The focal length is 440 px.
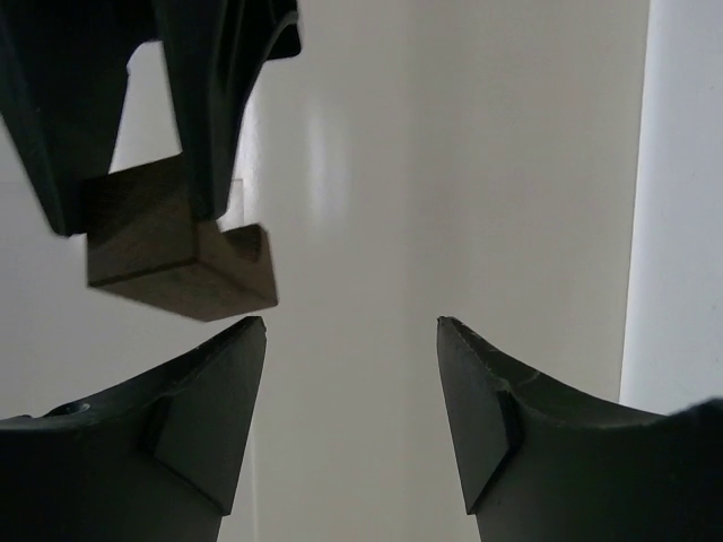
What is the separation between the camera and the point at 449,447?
65.3cm

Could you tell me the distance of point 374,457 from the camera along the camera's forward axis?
0.67 metres

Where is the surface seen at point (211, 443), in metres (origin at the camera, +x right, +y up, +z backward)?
(-0.036, -0.039, -0.103)

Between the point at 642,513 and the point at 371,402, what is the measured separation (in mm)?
642

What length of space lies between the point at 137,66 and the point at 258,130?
189 mm

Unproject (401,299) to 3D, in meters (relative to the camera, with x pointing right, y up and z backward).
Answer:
(0.053, -0.032, -0.640)

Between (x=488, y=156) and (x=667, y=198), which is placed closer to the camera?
(x=667, y=198)

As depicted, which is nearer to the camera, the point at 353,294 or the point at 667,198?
the point at 667,198

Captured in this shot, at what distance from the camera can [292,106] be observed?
25.02 inches

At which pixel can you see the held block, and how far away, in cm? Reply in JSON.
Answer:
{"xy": [170, 254], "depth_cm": 10.8}

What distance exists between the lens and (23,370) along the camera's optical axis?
0.80 metres

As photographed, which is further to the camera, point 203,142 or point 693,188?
point 693,188

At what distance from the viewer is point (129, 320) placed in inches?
29.31

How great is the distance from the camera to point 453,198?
612 mm

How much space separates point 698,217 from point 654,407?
0.20 meters

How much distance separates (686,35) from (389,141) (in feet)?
1.12

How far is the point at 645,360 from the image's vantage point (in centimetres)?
48.4

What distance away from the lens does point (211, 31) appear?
10.1 centimetres
